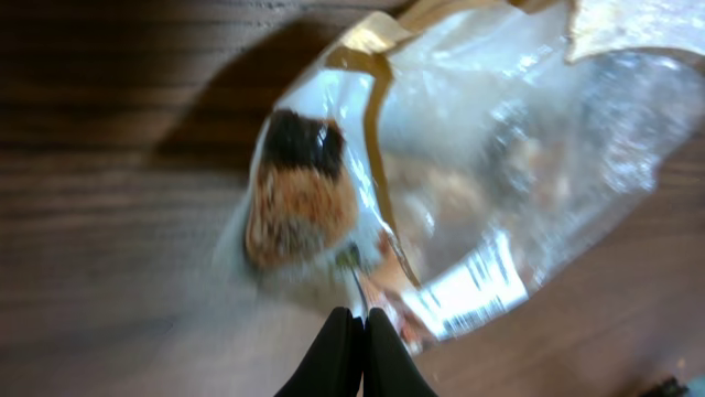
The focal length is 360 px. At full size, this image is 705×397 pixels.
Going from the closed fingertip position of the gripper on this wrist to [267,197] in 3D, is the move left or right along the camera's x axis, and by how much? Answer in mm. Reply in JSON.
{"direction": "left", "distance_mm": 25}

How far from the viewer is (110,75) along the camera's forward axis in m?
0.080

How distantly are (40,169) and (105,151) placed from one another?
14 mm

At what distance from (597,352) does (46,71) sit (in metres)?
0.403

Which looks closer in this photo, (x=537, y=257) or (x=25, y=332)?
(x=25, y=332)

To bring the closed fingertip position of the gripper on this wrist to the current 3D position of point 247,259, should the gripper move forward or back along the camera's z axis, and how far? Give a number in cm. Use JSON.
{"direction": "forward", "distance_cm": 2.4}

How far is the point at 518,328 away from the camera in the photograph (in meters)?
0.226

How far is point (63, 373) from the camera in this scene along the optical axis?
0.112 meters

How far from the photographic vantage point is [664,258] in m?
0.270

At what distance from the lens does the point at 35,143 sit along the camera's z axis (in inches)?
3.18

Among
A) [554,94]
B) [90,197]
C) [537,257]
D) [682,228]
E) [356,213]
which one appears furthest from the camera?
[682,228]

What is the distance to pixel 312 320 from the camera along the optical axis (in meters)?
0.146

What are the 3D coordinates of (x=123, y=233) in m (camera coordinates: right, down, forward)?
(-0.064, 0.009, 0.098)

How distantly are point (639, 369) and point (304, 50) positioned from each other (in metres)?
0.509

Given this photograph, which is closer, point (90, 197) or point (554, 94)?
point (90, 197)

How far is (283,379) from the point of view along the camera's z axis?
15.7 cm

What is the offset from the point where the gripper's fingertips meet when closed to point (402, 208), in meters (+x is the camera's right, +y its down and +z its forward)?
(0.018, -0.030, 0.030)

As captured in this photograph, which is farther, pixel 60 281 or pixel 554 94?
pixel 554 94

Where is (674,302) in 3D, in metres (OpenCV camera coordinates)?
(0.302, 0.097, 0.333)

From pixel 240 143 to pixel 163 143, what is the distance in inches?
0.76

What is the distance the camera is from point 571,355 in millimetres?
291

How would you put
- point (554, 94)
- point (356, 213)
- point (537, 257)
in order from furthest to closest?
1. point (537, 257)
2. point (554, 94)
3. point (356, 213)

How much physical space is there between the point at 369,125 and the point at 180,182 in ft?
0.184

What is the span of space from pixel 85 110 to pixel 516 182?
15.0 centimetres

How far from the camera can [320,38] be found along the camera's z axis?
9.4cm

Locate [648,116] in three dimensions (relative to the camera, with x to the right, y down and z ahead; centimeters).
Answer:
(14.2, -4.0, 17.0)

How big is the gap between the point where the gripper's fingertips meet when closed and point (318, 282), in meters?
0.035
